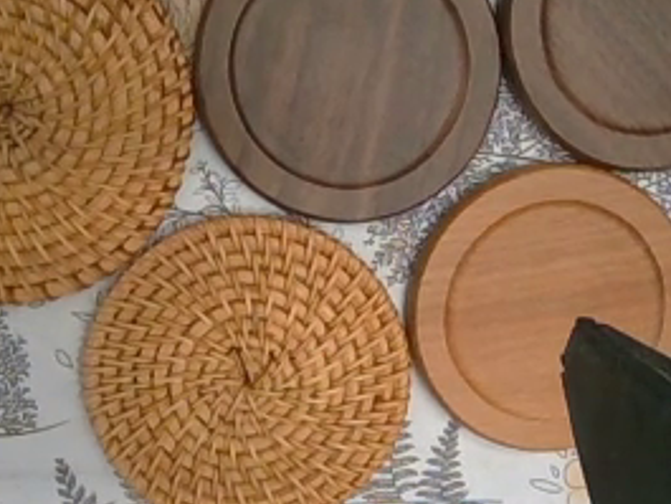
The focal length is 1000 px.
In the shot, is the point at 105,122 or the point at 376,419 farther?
the point at 376,419

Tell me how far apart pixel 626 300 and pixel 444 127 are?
7.9 centimetres

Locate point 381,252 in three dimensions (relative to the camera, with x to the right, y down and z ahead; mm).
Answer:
(14, 0, 303)

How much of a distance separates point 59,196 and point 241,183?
0.05 meters

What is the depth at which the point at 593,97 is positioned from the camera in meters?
0.30

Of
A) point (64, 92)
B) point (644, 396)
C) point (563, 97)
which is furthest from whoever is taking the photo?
point (563, 97)

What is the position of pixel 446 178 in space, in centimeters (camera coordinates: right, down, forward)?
(3.3, -2.2, 29.5)

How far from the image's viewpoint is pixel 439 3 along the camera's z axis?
0.942 feet

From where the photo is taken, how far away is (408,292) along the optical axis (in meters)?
0.30

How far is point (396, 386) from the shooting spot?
1.001 ft

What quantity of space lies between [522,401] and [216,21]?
0.485 feet

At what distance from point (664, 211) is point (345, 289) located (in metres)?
0.10

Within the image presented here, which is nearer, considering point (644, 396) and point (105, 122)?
point (644, 396)

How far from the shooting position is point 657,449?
0.12 meters

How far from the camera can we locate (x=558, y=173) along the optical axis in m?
0.30

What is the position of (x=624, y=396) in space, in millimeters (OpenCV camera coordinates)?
(37, 18, 130)

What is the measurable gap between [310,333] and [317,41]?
8.6 centimetres

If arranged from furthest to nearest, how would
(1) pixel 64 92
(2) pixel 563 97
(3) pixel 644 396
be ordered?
(2) pixel 563 97 > (1) pixel 64 92 > (3) pixel 644 396

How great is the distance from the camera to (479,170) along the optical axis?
304mm

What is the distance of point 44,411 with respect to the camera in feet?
0.97

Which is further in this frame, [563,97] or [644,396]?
[563,97]

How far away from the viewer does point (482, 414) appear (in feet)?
1.02

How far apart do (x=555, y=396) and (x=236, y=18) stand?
0.494 feet
